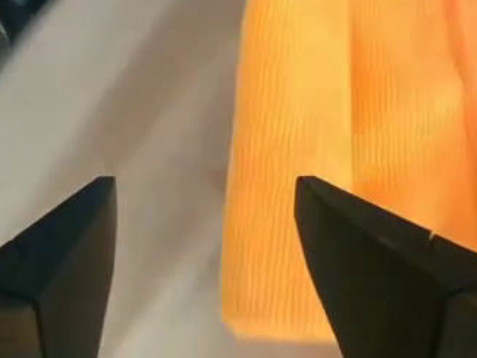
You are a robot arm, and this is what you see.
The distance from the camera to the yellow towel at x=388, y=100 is 18.4 cm.
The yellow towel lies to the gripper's right.
